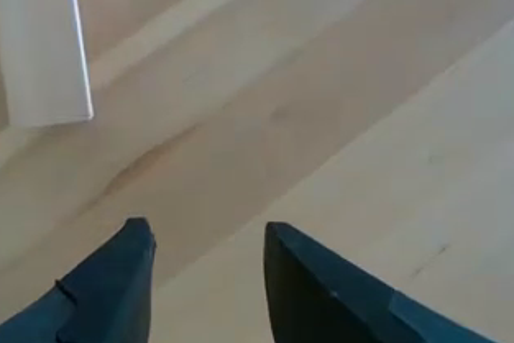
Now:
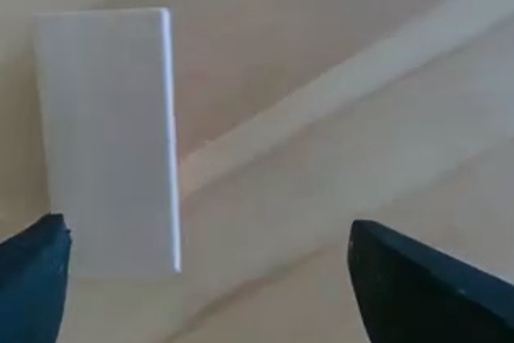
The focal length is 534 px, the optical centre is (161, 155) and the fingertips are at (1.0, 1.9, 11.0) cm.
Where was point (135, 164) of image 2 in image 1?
[57, 51]
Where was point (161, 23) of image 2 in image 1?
out of view
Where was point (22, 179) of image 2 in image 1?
out of view
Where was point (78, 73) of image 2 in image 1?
out of view
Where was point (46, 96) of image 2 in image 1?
out of view
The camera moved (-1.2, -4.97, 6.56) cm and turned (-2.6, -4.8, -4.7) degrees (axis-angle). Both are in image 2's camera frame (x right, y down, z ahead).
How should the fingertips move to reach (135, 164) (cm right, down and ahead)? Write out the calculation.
In image 1: (57, 51)
Lens distortion: small
Without the rotation = (57, 51) rotated by (2.6, 4.8, 4.7) degrees = (112, 21)
Parallax in y = 21 - 164 = -143 px
Pixels from centre = 21 - 155 = -134 px
Depth = (focal length · move down - pixels from centre · move ahead) / parallax = (534 · (-4.97) - (-134) · 6.56) / (-143) = (-2653.98 - (-879.04)) / (-143) = -1774.94 / (-143) = 12.4 cm
Right of the camera = (x - centre x) · depth / focal length = (135 - 161) · 12.4 / 534 = -0.6 cm
Down from the camera = (y - centre y) · depth / focal length = (164 - 155) · 12.4 / 534 = 0.2 cm
Offset = (right, down, depth) - fingertips = (-0.6, 0.2, 12.4) - (1.0, 1.9, 11.0) = (-1.6, -1.7, 1.4) cm
Between the fingers? no
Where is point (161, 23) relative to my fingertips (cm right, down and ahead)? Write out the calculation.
In image 1: out of view, so can't triangulate
Estimated depth ≈ 11.8 cm
Right of the camera = (x - centre x) · depth / focal length = (161 - 161) · 11.8 / 534 = 0.0 cm
Down from the camera = (y - centre y) · depth / focal length = (23 - 155) · 11.8 / 534 = -2.9 cm
Offset = (right, down, depth) - fingertips = (0.0, -2.9, 11.8) - (1.0, 1.9, 11.0) = (-1.0, -4.8, 0.8) cm
Between the fingers? no
